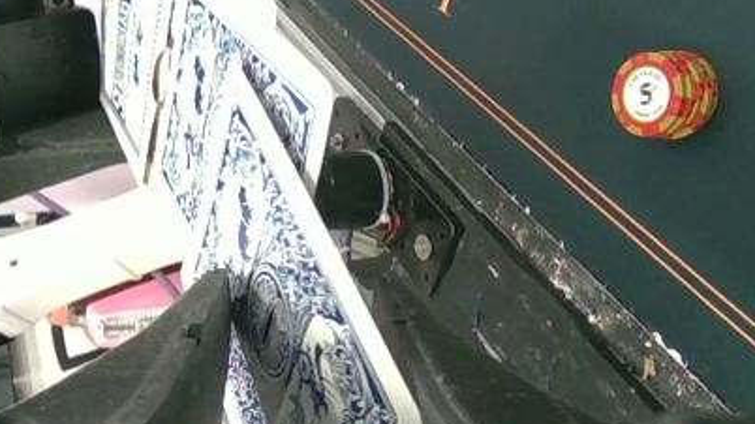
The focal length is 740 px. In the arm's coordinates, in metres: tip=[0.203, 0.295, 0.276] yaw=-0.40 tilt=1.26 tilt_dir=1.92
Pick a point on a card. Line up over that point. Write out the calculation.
Card: pixel (320, 406)
Where the gripper would land: (299, 285)
Offset right in the image ~ 0.032 m
Offset up in the image ~ -0.011 m
Image right, in the arm's axes = (cos(yaw), sin(yaw)) = (cos(-0.40), sin(-0.40)) = (0.921, -0.389)
Image up, in the arm's axes = (-sin(yaw), cos(yaw)) = (0.389, 0.921)
Move = offset right * image right + offset up * image up = 0.032 * (0.921, -0.389) + (-0.011) * (0.389, 0.921) = (0.025, -0.023) m
New position = tip + move = (0.203, 0.295) + (0.025, -0.023) = (0.228, 0.272) m
Length of the move = sqrt(0.025**2 + (-0.023)**2) = 0.034 m
Lined up before the move (within 0.02 m)? 0.034 >= 0.02, so no
